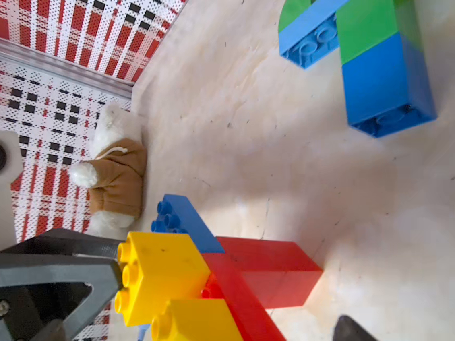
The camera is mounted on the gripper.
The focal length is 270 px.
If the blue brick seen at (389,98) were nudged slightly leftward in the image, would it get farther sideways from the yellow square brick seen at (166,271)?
No.
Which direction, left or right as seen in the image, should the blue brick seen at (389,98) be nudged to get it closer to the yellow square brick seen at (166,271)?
Left.
